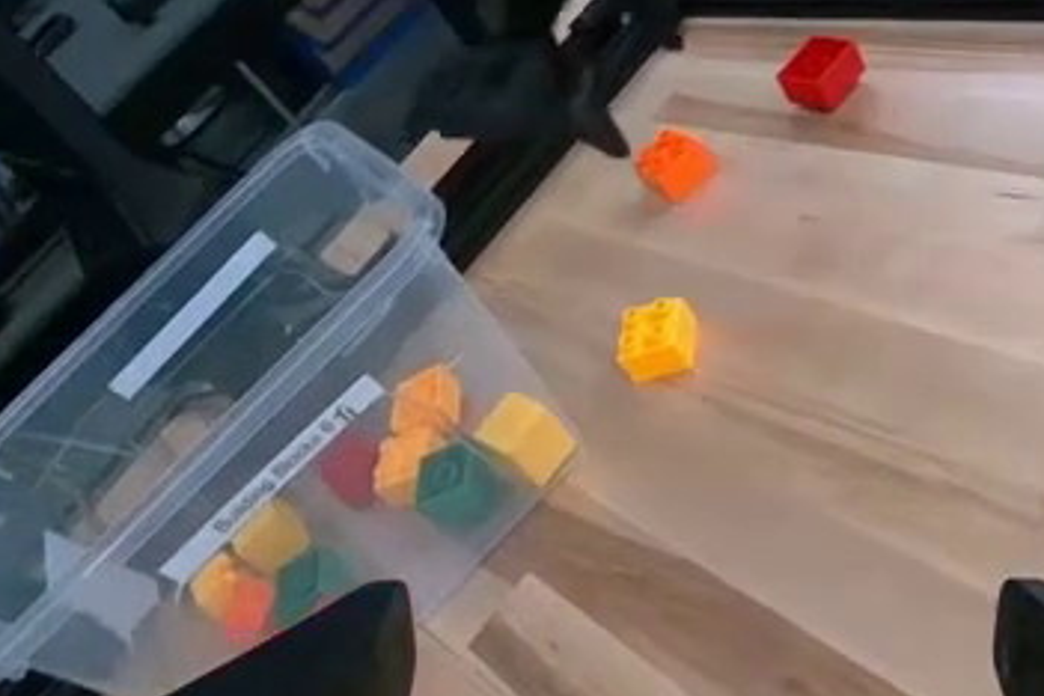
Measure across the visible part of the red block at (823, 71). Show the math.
Real size ~ 4.0 cm
Endpoints: (797, 102), (850, 42)
Size in the image = sqrt((850 - 797)**2 + (102 - 42)**2) = 80 px
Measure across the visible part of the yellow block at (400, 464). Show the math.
Real size ~ 3.3 cm
Endpoints: (384, 497), (419, 428)
Size in the image = sqrt((419 - 384)**2 + (497 - 428)**2) = 77 px
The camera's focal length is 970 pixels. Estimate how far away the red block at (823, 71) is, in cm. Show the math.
Distance = focal length * real size / size in the image = 970 * 4.0 / 80 = 48.5 cm
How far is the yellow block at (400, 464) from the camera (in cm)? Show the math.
Distance = focal length * real size / size in the image = 970 * 3.3 / 77 = 41.6 cm
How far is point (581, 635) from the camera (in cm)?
40.8
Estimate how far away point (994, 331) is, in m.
0.385
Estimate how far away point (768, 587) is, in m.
0.373
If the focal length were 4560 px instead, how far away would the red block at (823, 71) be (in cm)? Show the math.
Distance = focal length * real size / size in the image = 4560 * 4.0 / 80 = 228.0 cm
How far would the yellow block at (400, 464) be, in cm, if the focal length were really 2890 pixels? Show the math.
Distance = focal length * real size / size in the image = 2890 * 3.3 / 77 = 123.9 cm
